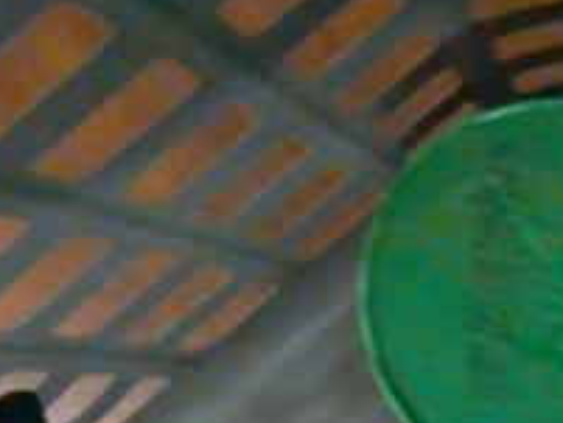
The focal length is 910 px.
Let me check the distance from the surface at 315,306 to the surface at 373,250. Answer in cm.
9.6
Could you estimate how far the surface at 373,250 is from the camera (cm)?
15.3
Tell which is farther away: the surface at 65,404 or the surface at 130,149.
surface at 65,404
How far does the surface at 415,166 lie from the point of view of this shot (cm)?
15.2
